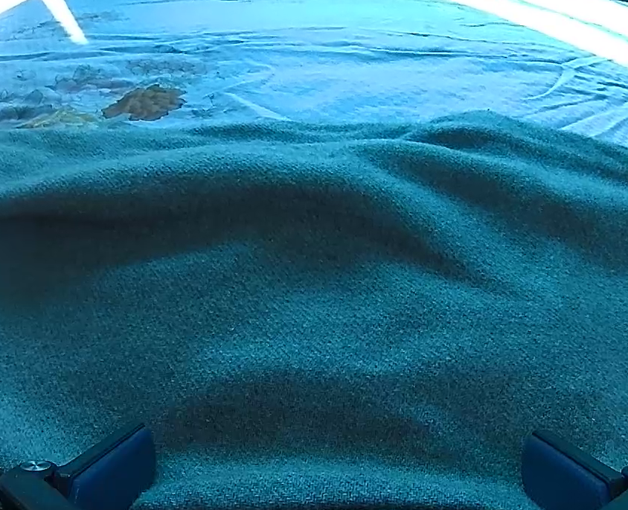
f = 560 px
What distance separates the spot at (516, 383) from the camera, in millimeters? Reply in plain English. The camera sees the spot at (516, 383) at a depth of 159 millimeters.
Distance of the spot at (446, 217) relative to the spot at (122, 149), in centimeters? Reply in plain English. The distance of the spot at (122, 149) from the spot at (446, 217) is about 15.6 centimeters.
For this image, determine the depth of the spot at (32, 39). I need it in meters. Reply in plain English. The camera is separated from the spot at (32, 39) by 0.533 meters.
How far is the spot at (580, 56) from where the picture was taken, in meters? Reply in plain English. The spot at (580, 56) appears at a camera distance of 0.535 meters.
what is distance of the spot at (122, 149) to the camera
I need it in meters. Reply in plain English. From the viewpoint of this photo, the spot at (122, 149) is 0.259 meters away.
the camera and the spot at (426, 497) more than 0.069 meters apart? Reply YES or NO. YES
